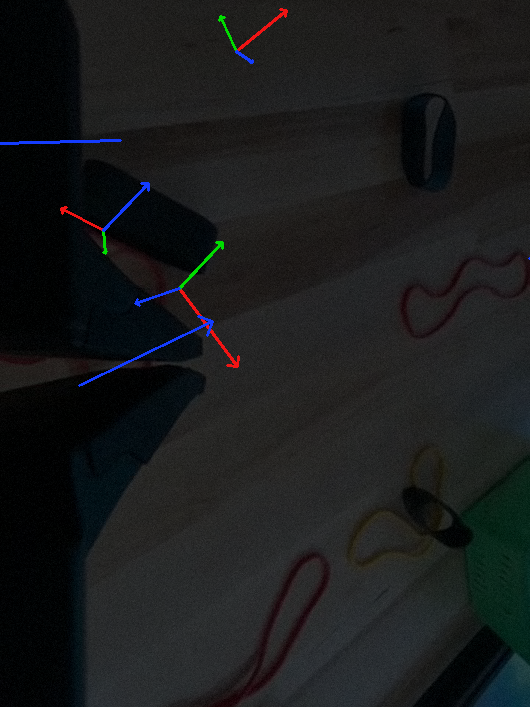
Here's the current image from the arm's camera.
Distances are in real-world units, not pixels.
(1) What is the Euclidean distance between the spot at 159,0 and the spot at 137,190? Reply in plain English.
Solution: It comes to 8.3 cm.
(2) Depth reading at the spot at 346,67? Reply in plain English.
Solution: It's roughly 24.1 cm from the lens.
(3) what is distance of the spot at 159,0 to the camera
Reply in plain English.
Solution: The camera is 18.3 cm from the spot at 159,0.
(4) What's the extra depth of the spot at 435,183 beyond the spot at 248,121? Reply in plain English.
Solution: The gap is 5.4 cm.
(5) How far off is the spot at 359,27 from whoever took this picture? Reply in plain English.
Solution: The spot at 359,27 sits about 24.2 cm away.
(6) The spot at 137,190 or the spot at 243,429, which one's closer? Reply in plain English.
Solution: The spot at 137,190 is closest.
